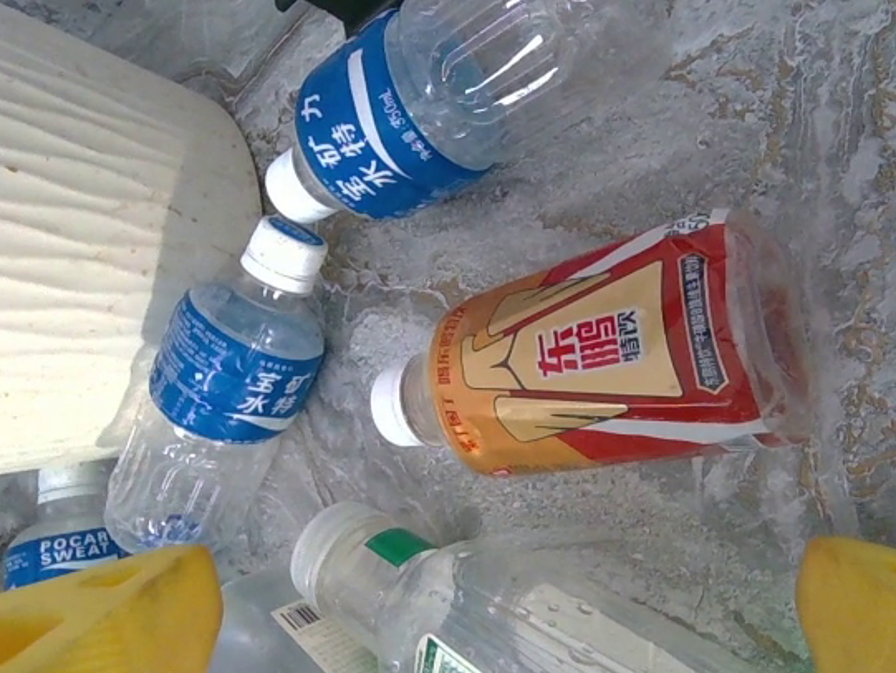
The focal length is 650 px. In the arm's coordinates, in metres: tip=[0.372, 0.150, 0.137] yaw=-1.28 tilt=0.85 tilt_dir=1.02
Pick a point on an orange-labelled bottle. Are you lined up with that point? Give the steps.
Orange-labelled bottle: pixel (608, 353)
Where the gripper would land, going straight down: (756, 496)
Error right in the image ≈ -0.014 m
Error up in the image ≈ 0.039 m
Image right, in the arm's axes = (cos(yaw), sin(yaw)) = (cos(-1.28), sin(-1.28)) = (0.287, -0.958)
Image up, in the arm's axes = (-sin(yaw), cos(yaw)) = (0.958, 0.287)
Move = error right × image right + error up × image up = -0.014 × (0.287, -0.958) + 0.039 × (0.958, 0.287) = (0.033, 0.025) m
Goal = tip + move = (0.372, 0.150) + (0.033, 0.025) = (0.405, 0.175) m
Length of the move = √(0.033² + 0.025²) = 0.041 m
Lined up (within 0.02 m)? 0.041 ≥ 0.02, so no
